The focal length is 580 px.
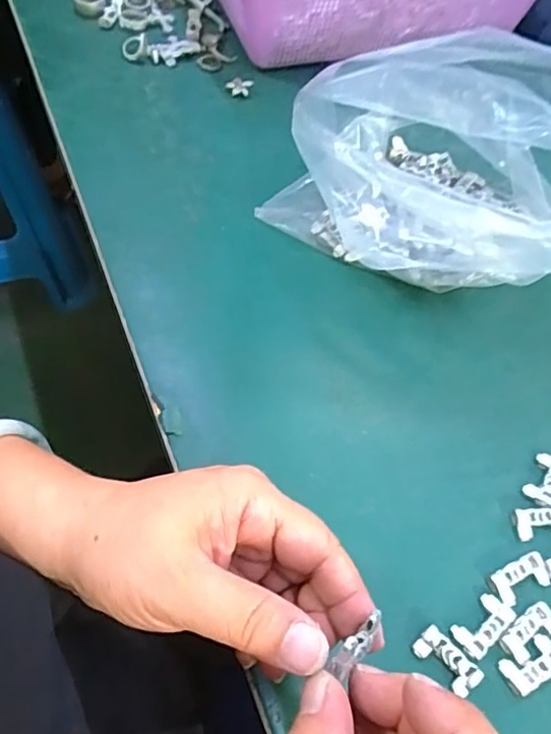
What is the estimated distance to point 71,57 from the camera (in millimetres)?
496

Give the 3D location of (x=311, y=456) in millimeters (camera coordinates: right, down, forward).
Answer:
(19, 50, 312)

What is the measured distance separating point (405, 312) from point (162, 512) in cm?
23.5

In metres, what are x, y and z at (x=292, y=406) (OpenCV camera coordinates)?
(0.009, 0.023, 0.330)

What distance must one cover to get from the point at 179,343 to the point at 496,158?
22.0cm

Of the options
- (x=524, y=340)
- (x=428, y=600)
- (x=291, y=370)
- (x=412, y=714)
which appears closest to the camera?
(x=412, y=714)

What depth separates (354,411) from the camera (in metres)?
0.334

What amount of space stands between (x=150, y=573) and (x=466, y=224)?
9.60 inches

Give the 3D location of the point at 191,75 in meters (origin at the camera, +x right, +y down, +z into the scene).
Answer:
(-0.070, -0.236, 0.499)

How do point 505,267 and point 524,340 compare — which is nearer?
point 505,267

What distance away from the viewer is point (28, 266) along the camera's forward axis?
1121 millimetres

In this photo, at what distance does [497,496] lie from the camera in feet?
1.027

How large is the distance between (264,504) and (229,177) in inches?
11.62

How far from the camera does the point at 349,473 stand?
1.018ft

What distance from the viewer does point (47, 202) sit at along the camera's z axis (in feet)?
3.788

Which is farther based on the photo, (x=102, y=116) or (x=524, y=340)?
(x=102, y=116)

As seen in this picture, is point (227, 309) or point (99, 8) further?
point (99, 8)

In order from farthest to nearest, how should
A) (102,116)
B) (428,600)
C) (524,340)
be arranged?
(102,116) > (524,340) > (428,600)

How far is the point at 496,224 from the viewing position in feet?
1.031

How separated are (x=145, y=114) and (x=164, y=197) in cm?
9.3

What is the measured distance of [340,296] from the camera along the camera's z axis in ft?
1.250

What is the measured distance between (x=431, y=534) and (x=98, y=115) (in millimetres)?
386

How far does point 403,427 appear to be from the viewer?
0.332 metres
